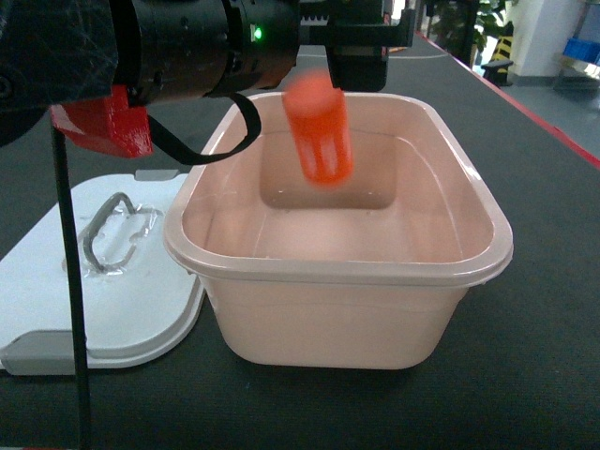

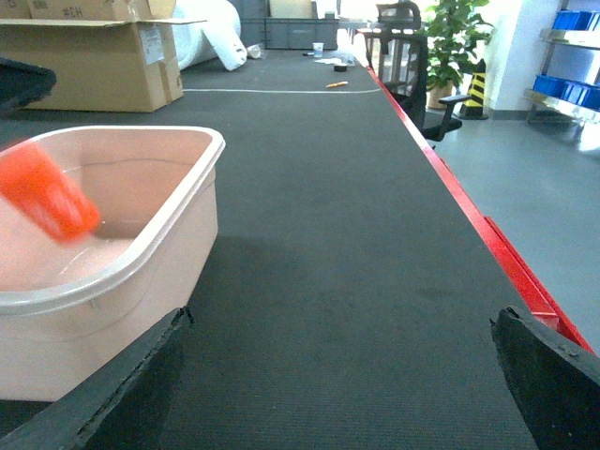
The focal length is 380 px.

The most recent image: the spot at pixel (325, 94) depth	1438 millimeters
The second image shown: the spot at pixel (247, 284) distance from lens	448 millimeters
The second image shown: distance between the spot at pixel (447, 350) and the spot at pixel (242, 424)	203 millimeters
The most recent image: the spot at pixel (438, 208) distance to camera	625 millimeters
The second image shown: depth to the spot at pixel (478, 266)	482 millimeters
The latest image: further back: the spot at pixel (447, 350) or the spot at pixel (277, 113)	The spot at pixel (277, 113)
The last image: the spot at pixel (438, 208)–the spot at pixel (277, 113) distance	719 millimeters
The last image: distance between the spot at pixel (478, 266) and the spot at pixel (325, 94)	1126 millimeters
